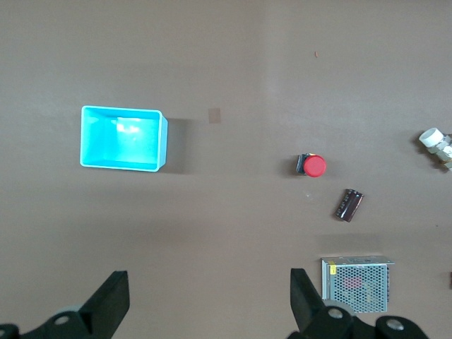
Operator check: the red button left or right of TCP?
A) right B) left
A)
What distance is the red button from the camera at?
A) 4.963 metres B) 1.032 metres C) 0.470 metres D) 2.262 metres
C)
